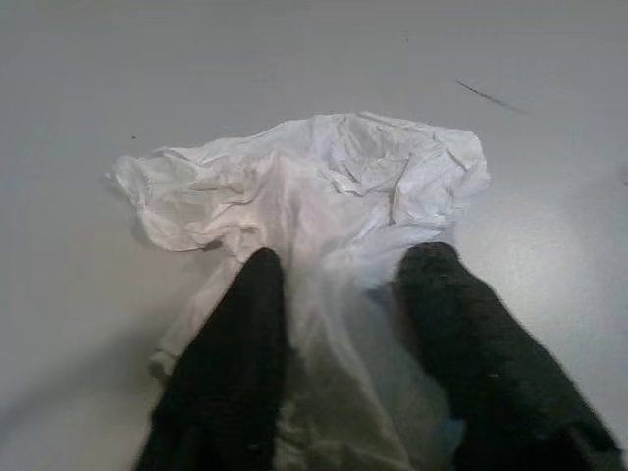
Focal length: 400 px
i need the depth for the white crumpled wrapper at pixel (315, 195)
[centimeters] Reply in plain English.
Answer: The white crumpled wrapper at pixel (315, 195) appears at a camera distance of 10.8 cm.
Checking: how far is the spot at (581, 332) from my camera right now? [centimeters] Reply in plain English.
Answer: The spot at (581, 332) is at a depth of 10.0 cm.
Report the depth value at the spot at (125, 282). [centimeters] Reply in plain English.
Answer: The range from the camera to the spot at (125, 282) is 11.5 cm.
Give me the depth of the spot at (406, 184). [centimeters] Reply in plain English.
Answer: The depth of the spot at (406, 184) is 10.9 cm.
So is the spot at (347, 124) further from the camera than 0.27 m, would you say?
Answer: nope
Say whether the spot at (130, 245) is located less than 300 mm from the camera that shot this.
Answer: yep
